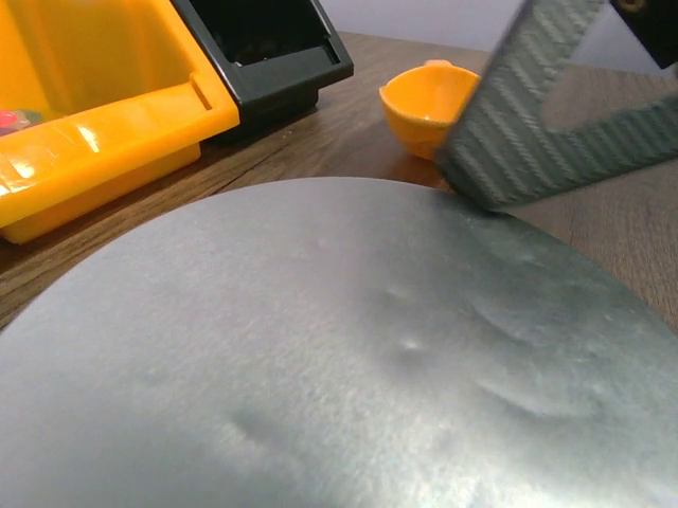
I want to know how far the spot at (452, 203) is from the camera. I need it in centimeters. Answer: I'd say 7.3 cm.
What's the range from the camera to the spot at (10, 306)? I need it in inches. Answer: Maybe 5.3 in.
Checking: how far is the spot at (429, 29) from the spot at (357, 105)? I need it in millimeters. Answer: Around 323 mm, point to point.
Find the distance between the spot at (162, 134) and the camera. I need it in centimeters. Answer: Estimated at 18.6 cm.
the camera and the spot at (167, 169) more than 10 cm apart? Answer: yep
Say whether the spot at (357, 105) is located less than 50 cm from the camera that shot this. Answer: yep
